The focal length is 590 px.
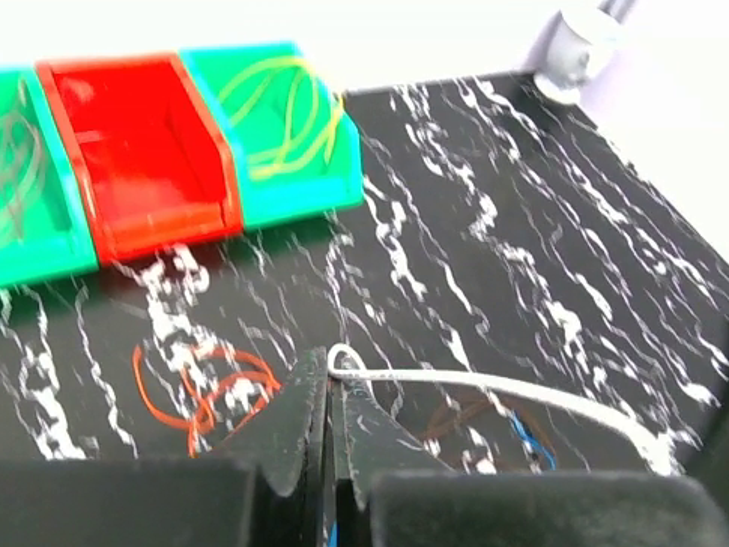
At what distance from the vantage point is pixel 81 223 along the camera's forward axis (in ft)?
1.414

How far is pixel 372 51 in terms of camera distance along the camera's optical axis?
66.9 centimetres

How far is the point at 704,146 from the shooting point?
2.393 feet

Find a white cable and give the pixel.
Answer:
(505, 385)

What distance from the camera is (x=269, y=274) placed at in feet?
1.685

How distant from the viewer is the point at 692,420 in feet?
1.754

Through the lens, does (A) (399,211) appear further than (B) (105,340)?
Yes

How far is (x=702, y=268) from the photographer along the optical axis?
2.196ft

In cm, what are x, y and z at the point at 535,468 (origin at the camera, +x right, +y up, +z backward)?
(13.6, -15.6, -46.6)

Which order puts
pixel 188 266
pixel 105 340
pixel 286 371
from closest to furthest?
pixel 286 371 < pixel 105 340 < pixel 188 266

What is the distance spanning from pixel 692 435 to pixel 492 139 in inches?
15.26

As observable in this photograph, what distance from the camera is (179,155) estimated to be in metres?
0.559

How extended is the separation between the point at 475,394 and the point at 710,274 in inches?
14.03

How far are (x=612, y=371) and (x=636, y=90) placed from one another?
1.413 ft

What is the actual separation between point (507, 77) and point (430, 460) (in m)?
0.806

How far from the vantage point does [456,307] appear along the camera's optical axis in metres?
0.545

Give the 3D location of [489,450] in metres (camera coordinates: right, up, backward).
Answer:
(0.099, -0.141, -0.465)

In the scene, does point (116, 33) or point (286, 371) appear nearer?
point (286, 371)
